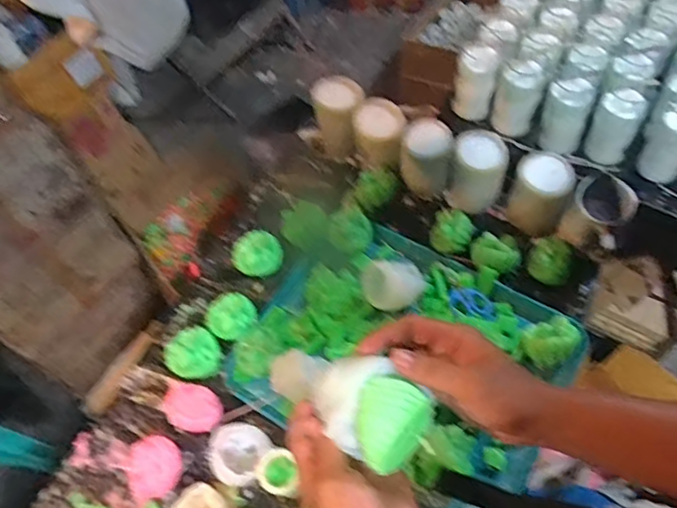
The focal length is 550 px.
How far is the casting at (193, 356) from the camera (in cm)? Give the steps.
Opposite edges: (162, 356), (224, 356)
Real span ≈ 8.8 cm
Apparent span = 224 - 162 = 62 px
Depth = focal length · real span / apparent span = 550 · 8.8 / 62 = 78.1 cm
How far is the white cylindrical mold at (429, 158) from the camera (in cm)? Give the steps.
Opposite edges: (434, 118), (419, 197)
Real span ≈ 13.3 cm
Apparent span = √((434 - 419)² + (197 - 118)²) = 80 px
Depth = focal length · real span / apparent span = 550 · 13.3 / 80 = 91.4 cm
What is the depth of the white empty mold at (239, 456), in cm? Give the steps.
Opposite edges: (250, 424), (219, 482)
Real span ≈ 8.6 cm
Apparent span = √((250 - 219)² + (482 - 424)²) = 66 px
Depth = focal length · real span / apparent span = 550 · 8.6 / 66 = 71.7 cm
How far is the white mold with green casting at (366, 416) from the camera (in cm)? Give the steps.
Opposite edges: (322, 374), (423, 442)
Real span ≈ 9.1 cm
Apparent span = √((423 - 322)² + (442 - 374)²) = 122 px
Depth = focal length · real span / apparent span = 550 · 9.1 / 122 = 41.0 cm
